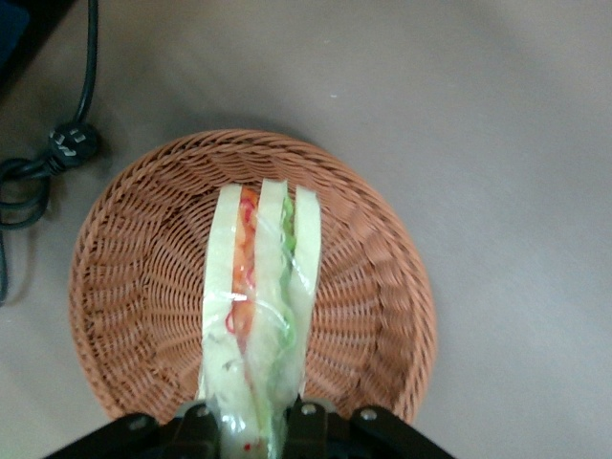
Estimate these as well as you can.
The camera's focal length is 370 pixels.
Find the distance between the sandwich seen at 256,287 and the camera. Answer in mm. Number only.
133

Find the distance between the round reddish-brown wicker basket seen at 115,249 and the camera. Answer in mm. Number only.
304

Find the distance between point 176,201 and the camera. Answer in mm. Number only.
310

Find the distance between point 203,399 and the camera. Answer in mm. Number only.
123

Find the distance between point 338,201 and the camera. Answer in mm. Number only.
279

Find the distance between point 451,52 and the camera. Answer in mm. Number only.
276

